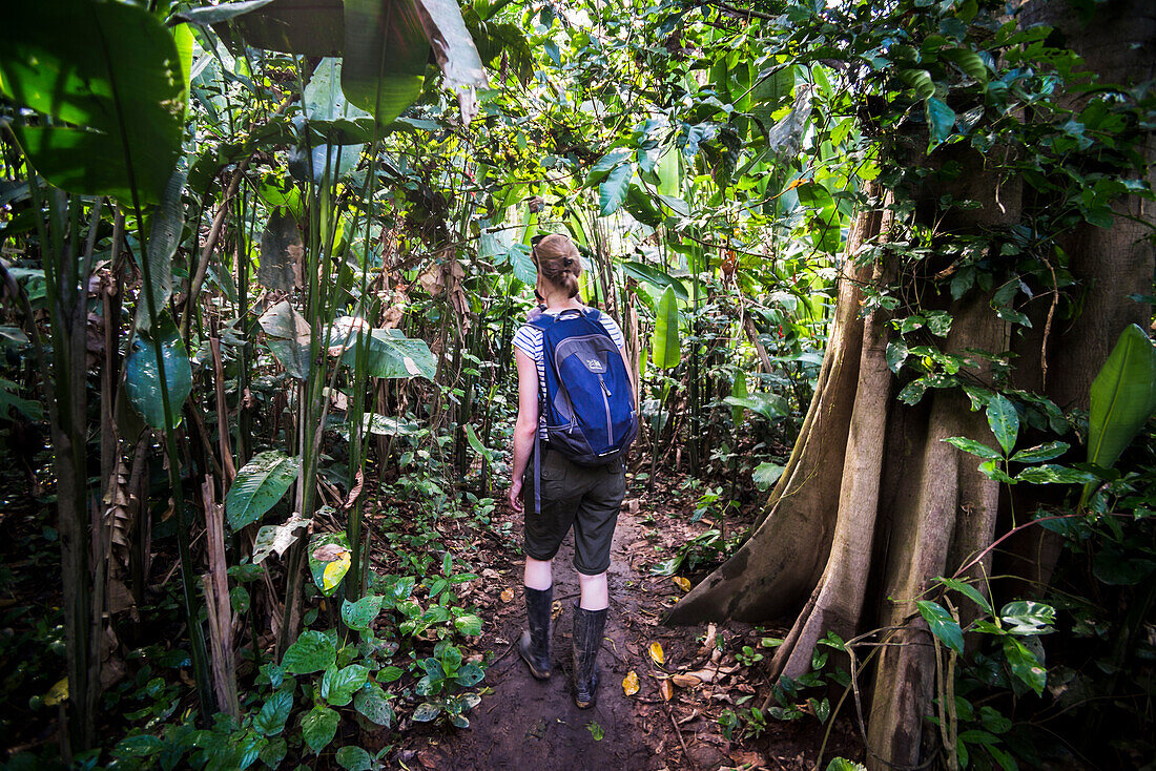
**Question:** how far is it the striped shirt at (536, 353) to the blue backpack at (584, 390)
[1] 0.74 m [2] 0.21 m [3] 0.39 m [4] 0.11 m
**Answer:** 2

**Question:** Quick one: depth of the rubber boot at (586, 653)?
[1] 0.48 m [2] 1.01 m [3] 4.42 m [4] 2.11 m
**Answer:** 4

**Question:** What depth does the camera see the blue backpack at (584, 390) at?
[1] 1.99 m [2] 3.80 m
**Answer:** 1

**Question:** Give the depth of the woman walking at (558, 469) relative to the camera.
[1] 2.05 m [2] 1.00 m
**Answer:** 1

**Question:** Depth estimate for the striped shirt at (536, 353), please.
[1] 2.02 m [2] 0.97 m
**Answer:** 1

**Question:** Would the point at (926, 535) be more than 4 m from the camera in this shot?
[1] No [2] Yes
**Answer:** 1

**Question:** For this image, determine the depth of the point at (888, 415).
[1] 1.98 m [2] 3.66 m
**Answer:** 1

